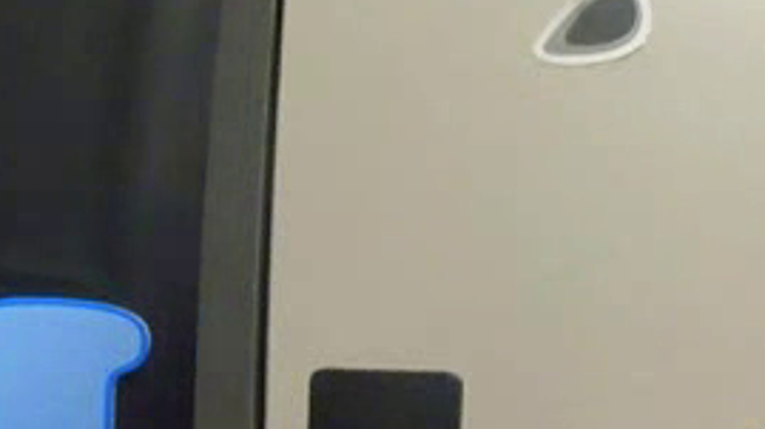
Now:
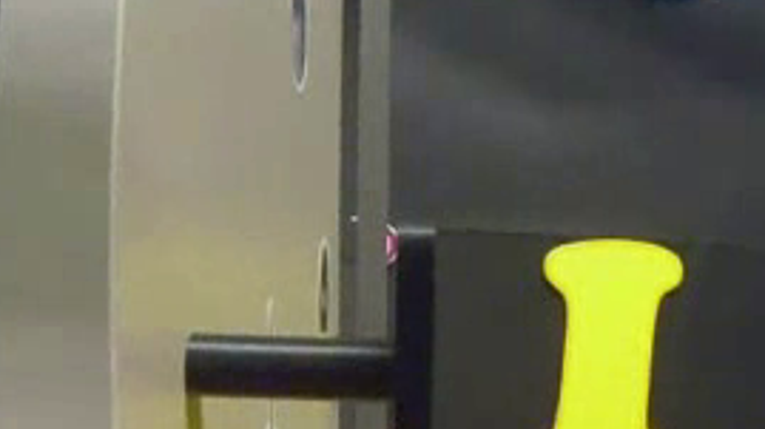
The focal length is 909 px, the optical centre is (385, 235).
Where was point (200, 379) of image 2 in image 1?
moved
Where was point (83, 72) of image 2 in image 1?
moved
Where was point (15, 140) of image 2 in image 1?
moved
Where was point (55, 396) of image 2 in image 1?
moved
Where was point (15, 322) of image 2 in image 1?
moved
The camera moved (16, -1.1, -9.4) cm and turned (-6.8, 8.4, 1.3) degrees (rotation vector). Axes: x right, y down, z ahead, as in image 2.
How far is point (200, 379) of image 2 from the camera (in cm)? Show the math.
Match in image 1: it moved, so can't triangulate
Depth ≈ 13.0 cm
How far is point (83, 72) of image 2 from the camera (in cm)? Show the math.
Match in image 1: it moved, so can't triangulate
Depth ≈ 10.1 cm
